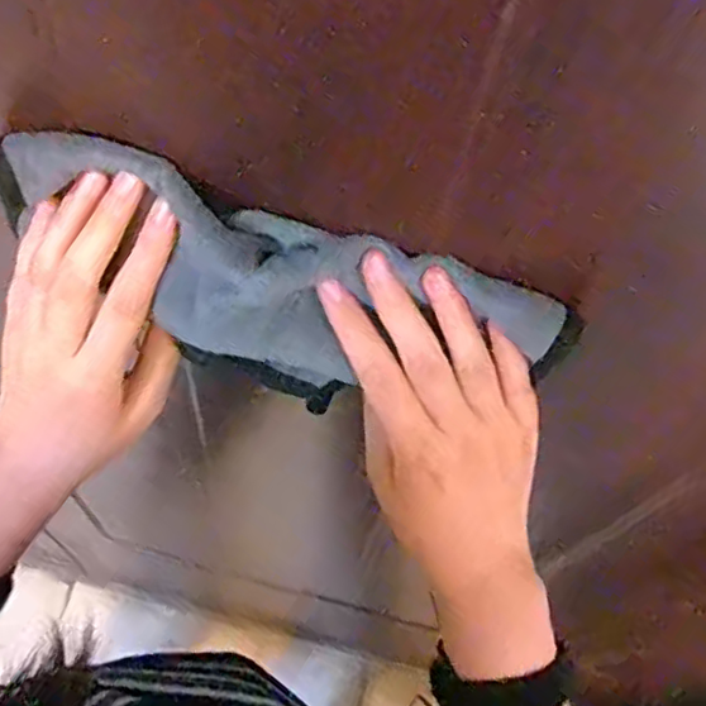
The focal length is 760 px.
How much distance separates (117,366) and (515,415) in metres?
0.196

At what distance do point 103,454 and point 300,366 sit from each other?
11.7 cm

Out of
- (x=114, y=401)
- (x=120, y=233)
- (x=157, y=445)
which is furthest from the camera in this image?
(x=157, y=445)

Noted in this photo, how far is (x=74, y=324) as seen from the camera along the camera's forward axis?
0.347m

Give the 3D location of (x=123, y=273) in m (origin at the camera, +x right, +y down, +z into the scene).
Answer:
(-0.105, -0.036, 0.342)

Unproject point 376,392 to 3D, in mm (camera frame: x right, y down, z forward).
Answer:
(11, 19, 360)

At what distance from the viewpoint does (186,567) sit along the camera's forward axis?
1628 mm

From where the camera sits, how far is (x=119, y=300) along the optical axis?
34.4 cm

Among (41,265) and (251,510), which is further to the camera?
(251,510)

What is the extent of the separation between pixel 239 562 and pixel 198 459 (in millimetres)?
241

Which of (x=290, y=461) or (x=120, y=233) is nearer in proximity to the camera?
(x=120, y=233)

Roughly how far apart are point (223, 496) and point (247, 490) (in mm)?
54

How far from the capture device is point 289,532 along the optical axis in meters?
1.673

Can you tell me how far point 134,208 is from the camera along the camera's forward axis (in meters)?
0.331

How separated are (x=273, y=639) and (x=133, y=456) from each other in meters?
0.493

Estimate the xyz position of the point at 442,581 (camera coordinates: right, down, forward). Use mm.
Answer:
(45, 116, 394)

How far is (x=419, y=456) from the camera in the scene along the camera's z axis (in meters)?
0.367

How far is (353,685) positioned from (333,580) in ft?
0.689

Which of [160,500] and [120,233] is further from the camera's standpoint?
[160,500]

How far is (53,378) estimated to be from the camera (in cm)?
36.3

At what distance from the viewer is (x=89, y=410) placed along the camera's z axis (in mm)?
374

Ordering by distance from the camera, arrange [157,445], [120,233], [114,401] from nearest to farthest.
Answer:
[120,233] → [114,401] → [157,445]

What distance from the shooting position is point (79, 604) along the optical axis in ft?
5.073
